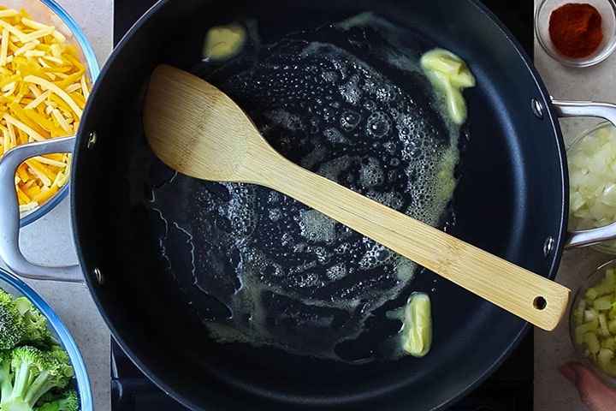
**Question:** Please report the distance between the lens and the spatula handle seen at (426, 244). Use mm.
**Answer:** 665 millimetres.

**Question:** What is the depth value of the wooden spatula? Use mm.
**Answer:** 700 millimetres.

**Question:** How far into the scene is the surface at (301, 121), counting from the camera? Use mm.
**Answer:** 734 millimetres.

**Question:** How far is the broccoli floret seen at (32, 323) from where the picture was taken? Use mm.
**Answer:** 724 millimetres.

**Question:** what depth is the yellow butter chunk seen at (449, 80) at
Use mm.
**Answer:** 735 millimetres.

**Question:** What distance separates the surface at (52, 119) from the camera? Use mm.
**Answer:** 723 millimetres.

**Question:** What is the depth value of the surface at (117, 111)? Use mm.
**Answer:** 723 millimetres.

